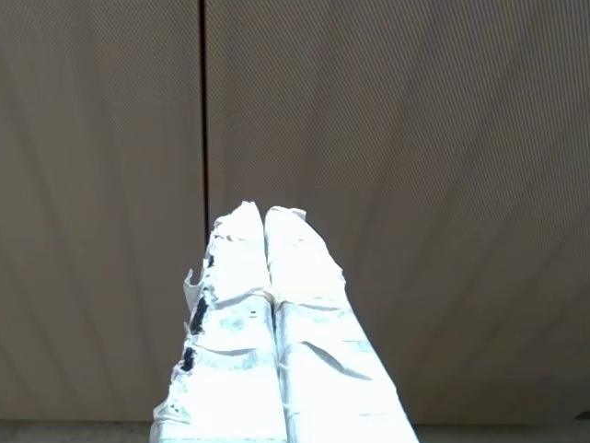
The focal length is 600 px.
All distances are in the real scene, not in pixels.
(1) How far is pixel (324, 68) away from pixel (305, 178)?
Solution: 7.7 centimeters
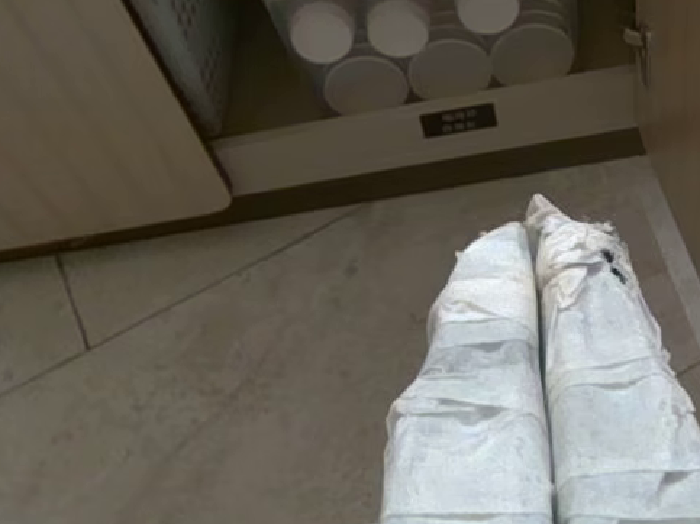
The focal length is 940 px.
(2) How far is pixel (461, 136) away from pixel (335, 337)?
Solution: 22.7 centimeters
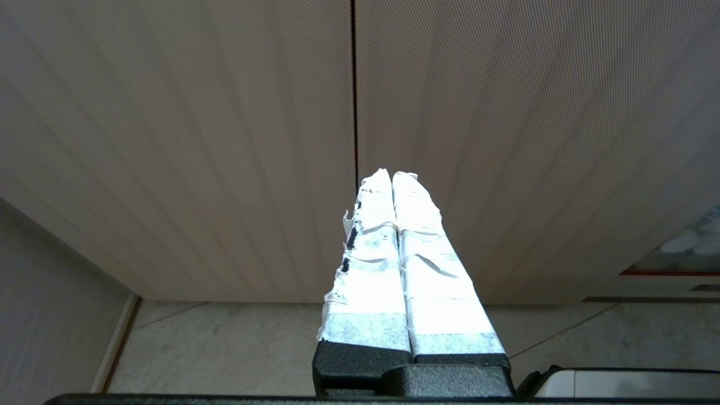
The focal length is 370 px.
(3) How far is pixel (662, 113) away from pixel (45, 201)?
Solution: 65.2 centimeters
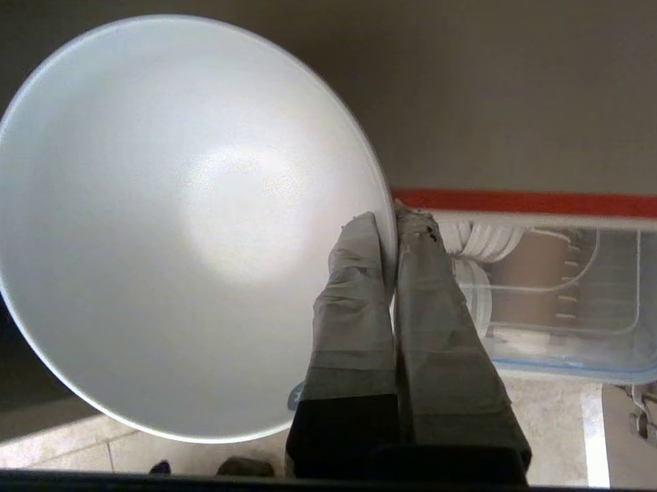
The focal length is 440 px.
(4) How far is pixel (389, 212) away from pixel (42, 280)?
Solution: 10.9 centimeters
